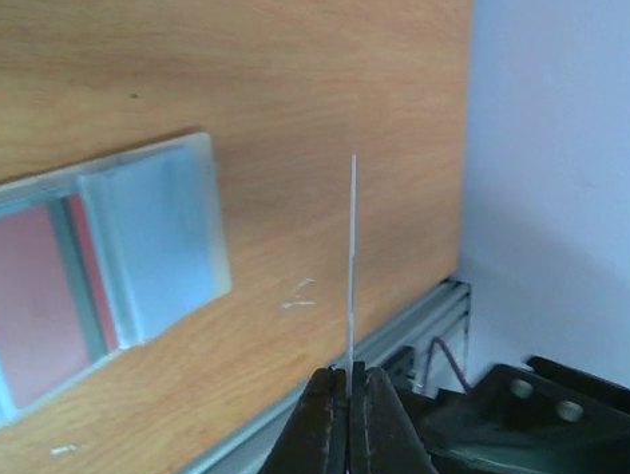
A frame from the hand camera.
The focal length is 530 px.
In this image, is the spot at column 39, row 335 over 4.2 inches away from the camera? Yes.
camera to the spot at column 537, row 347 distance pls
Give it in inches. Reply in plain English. Its depth is about 29.1 inches.
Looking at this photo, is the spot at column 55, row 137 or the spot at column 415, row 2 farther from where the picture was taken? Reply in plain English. The spot at column 415, row 2 is more distant.
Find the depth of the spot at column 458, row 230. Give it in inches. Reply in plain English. Maybe 28.1 inches.
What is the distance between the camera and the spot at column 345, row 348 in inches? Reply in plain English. 19.6 inches, roughly.
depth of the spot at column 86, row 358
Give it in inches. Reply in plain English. I'd say 10.5 inches.
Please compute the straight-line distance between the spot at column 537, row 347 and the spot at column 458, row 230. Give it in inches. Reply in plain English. 8.2 inches
